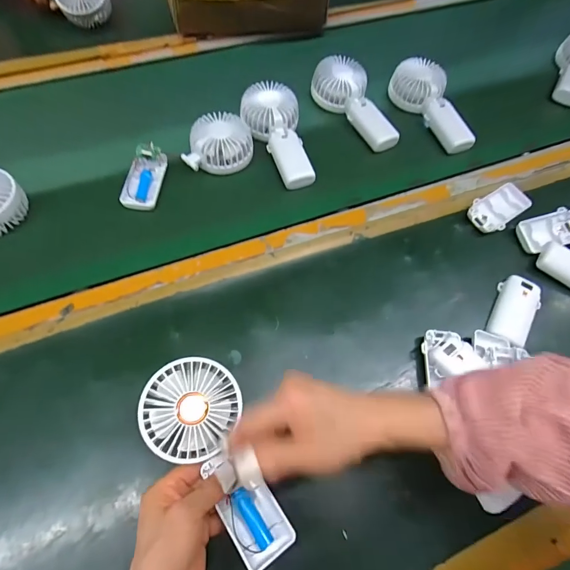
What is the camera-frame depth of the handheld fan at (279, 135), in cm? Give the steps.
Opposite edges: (263, 81), (290, 190)
True size across the line of sight ≈ 16.5 cm
Apparent size = √((290 - 263)² + (190 - 81)²) = 112 px
Focal length ≈ 370 px
Depth = focal length × true size / apparent size = 370 × 16.5 / 112 = 54.5 cm
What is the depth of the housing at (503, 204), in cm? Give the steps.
Opposite edges: (474, 226), (519, 189)
True size across the line of sight ≈ 8.1 cm
Apparent size = √((519 - 474)² + (226 - 189)²) = 58 px
Depth = focal length × true size / apparent size = 370 × 8.1 / 58 = 51.7 cm
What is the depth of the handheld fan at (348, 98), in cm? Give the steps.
Opposite edges: (315, 67), (399, 138)
True size across the line of sight ≈ 17.2 cm
Apparent size = √((399 - 315)² + (138 - 67)²) = 110 px
Depth = focal length × true size / apparent size = 370 × 17.2 / 110 = 57.9 cm
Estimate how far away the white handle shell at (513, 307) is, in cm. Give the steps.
Opposite edges: (525, 278), (501, 336)
True size across the line of sight ≈ 7.6 cm
Apparent size = √((525 - 501)² + (336 - 278)²) = 63 px
Depth = focal length × true size / apparent size = 370 × 7.6 / 63 = 44.6 cm
